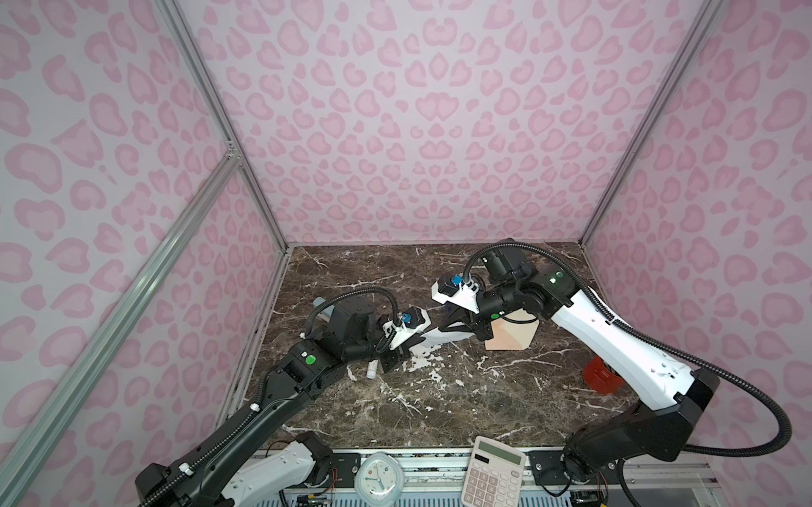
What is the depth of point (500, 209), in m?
1.161
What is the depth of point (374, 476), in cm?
71.5
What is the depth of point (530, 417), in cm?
82.7
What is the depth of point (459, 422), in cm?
81.9
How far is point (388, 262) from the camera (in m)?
1.179
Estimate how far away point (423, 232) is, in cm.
123.6
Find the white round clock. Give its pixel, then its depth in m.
(379, 479), 0.709 m
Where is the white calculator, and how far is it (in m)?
(492, 466), 0.732 m
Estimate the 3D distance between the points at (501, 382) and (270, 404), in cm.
63.5
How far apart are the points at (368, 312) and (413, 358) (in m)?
0.456
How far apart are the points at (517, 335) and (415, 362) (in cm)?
32.3
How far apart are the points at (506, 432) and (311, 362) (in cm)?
57.0
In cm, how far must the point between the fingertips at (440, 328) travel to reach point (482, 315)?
10.9
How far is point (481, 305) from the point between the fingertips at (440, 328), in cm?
11.7
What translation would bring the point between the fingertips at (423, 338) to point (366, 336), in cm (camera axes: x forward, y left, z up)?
-10.3, 10.7, 2.7
